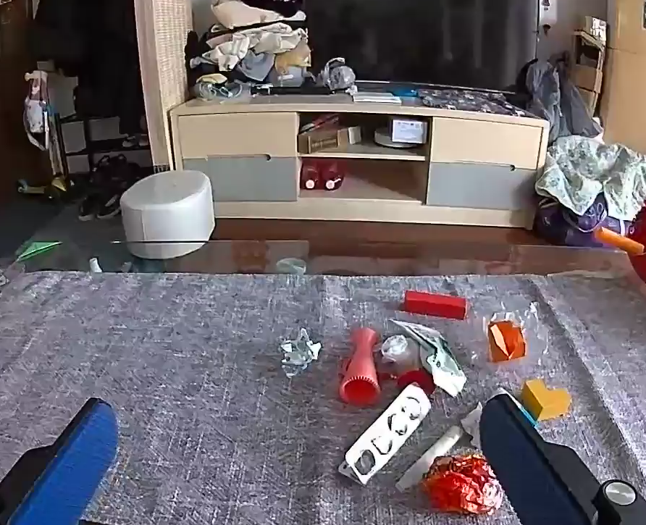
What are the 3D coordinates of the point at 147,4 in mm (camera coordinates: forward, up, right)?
(1318, 932, -616)

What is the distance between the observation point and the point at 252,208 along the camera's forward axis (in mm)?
1766

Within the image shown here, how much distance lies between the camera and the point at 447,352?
1.497ft

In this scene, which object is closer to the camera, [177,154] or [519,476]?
[519,476]

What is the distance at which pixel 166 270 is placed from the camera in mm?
638

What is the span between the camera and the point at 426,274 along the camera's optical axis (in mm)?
630

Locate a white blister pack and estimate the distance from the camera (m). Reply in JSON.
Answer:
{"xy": [386, 433], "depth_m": 0.354}

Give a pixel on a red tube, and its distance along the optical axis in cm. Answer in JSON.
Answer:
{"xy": [361, 366], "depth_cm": 41.4}

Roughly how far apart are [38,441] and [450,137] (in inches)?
62.86

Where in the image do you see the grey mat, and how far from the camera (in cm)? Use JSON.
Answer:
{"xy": [156, 389], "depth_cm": 42.1}

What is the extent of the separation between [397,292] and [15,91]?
95.40 inches

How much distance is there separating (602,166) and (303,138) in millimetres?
1237

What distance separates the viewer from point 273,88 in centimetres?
176.9

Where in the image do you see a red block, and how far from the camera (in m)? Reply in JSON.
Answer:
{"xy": [434, 304], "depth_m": 0.537}

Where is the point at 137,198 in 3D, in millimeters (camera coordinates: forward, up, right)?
(1382, 218, -614)

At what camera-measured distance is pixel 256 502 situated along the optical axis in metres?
0.312

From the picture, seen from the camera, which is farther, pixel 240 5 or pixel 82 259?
pixel 240 5

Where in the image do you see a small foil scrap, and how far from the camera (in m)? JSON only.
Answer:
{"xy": [302, 352], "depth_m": 0.462}

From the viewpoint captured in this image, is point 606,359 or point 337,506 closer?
point 337,506

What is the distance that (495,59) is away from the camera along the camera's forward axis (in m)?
1.795

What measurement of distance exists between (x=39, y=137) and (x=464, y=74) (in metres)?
2.102

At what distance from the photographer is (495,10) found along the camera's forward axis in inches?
66.71
